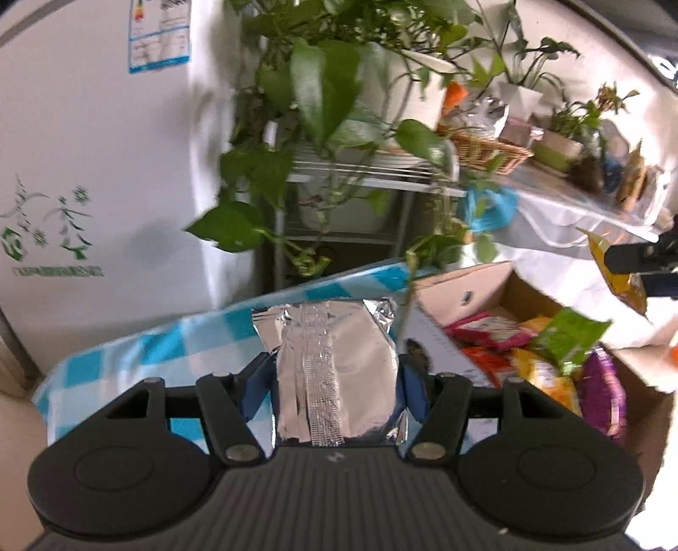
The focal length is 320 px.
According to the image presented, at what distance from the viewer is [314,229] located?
2.132 feet

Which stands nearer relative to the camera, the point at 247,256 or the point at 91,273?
the point at 91,273

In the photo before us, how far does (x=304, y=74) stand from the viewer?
0.192 m

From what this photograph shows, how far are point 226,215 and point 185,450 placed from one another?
0.228m

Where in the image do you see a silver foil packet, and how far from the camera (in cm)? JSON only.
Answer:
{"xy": [334, 373], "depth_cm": 12.0}

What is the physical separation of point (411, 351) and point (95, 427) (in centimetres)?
27.8

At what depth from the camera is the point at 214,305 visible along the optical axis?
0.368 metres

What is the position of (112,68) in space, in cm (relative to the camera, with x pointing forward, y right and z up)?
(18.4, -20.7, 20.1)

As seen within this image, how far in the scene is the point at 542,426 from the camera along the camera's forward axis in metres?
0.060

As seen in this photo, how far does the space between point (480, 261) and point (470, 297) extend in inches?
7.12

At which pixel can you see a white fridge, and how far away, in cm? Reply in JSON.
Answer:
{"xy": [98, 169], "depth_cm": 24.3}

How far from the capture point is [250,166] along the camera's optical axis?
310mm

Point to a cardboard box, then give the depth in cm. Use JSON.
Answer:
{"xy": [465, 292], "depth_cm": 33.4}

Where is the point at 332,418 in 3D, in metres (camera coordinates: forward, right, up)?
(0.110, -0.001, -0.049)

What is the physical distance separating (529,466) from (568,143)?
833mm

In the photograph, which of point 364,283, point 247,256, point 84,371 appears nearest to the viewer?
point 84,371

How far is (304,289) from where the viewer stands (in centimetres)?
42.5

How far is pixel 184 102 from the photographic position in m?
0.222

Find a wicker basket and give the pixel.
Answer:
(487, 150)

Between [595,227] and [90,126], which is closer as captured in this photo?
[90,126]

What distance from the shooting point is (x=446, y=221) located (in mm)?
401
